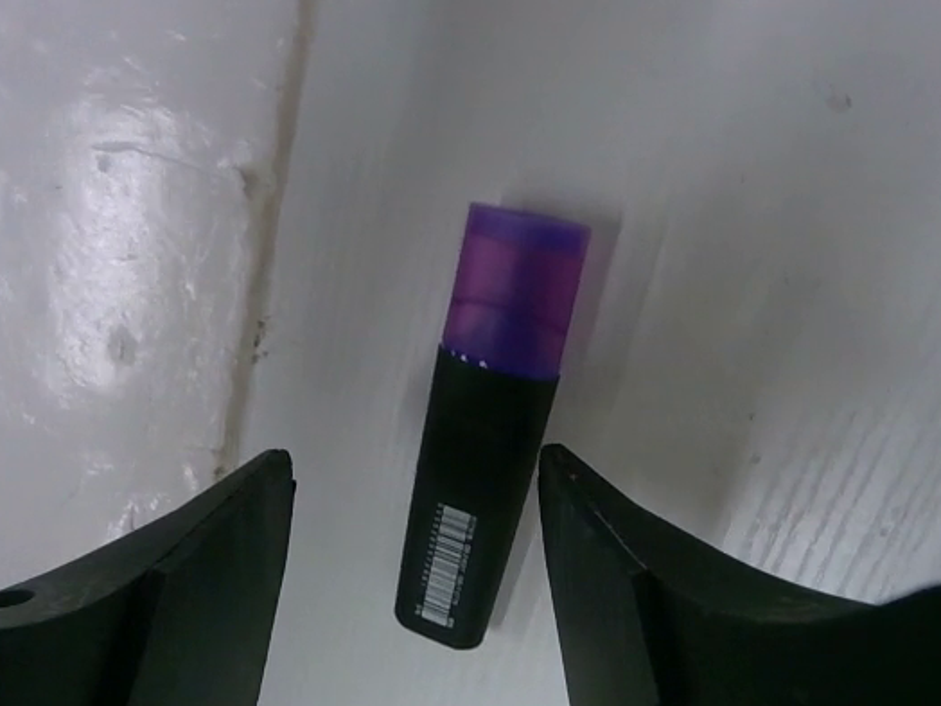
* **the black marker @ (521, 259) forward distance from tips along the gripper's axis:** 2.7 cm
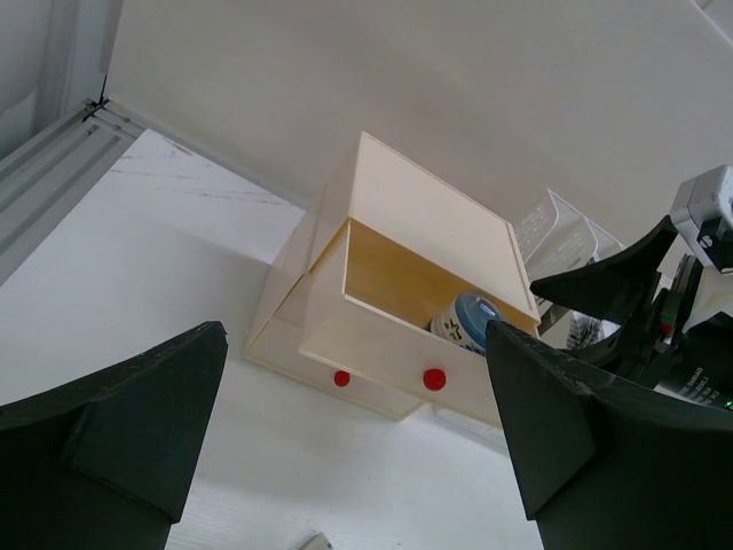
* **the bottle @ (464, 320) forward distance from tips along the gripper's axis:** 13.7 cm
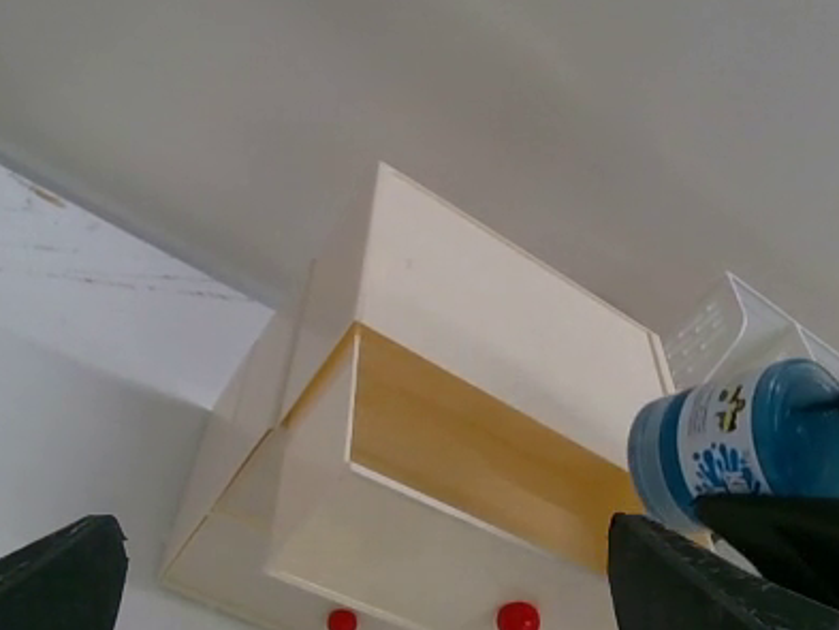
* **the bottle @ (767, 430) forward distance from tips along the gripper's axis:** 11.5 cm
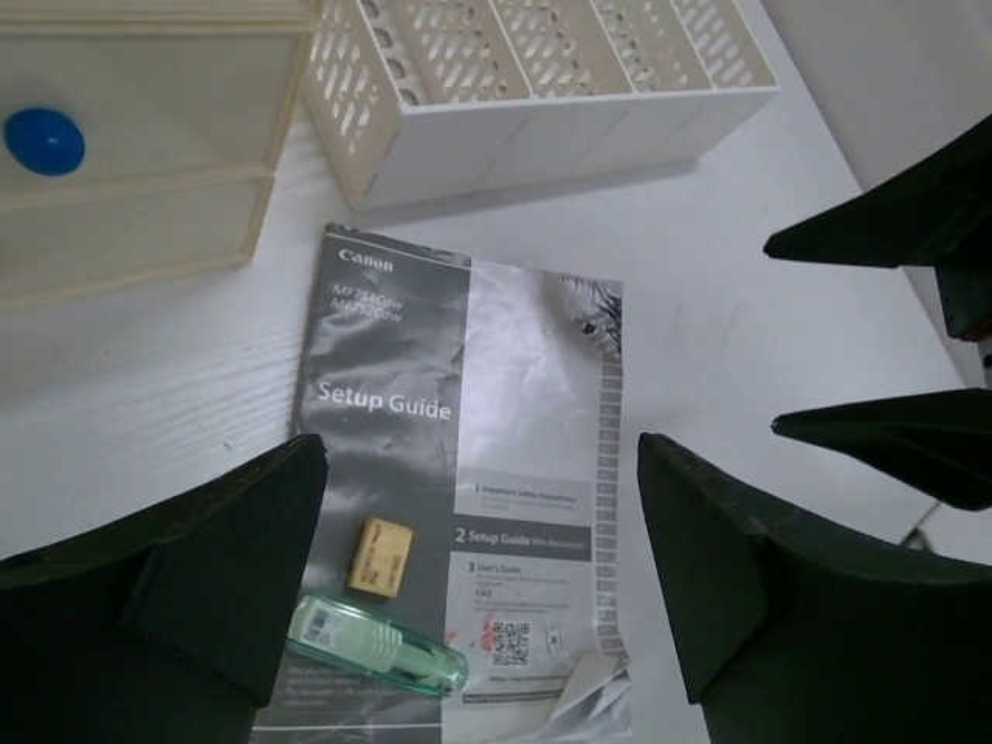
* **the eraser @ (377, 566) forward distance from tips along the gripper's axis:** 2.7 cm
